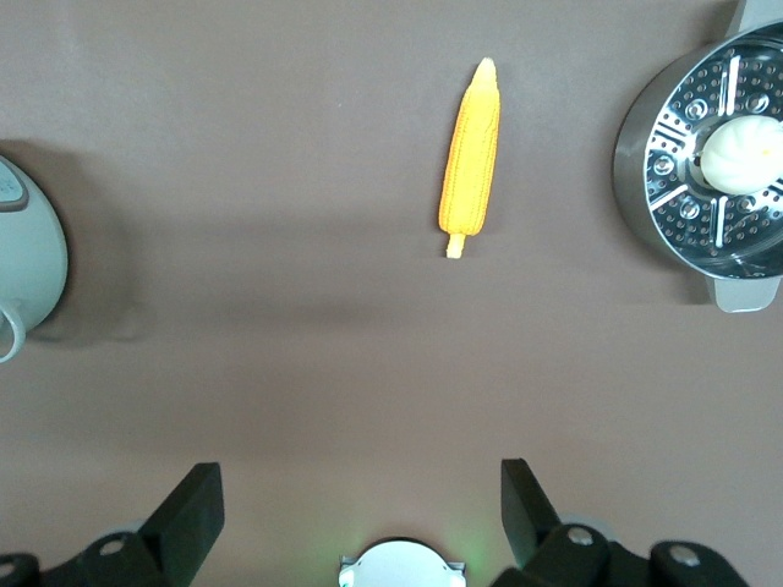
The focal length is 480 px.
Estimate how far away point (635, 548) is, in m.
0.665
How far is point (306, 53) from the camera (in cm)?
50.2
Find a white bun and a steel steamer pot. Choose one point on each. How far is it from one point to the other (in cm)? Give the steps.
White bun: pixel (740, 153), depth ≈ 46.7 cm
Steel steamer pot: pixel (642, 184), depth ≈ 44.3 cm
Difference in the image plane ≈ 11.7 cm
Depth difference = 46.7 - 44.3 = 2.4 cm
Distance = √(difference in the image plane² + depth difference²) = √(11.7² + 2.4²) = 11.9 cm
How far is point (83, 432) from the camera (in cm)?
66.8
